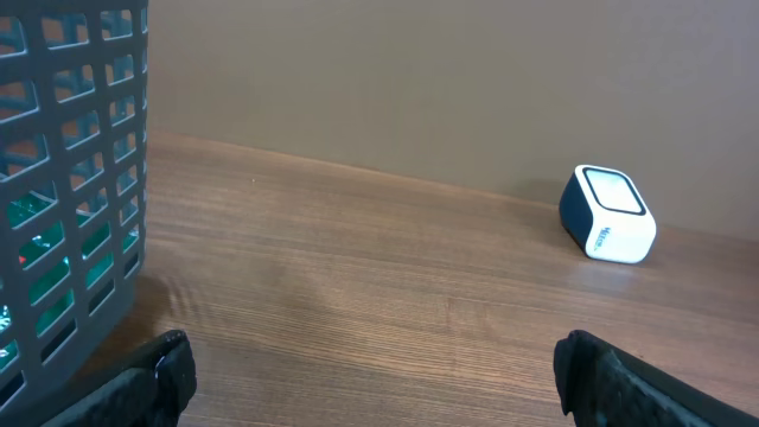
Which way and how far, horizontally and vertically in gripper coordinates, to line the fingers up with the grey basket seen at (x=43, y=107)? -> left: 143 mm / up: 42 mm
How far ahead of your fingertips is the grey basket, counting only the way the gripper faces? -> 95 mm
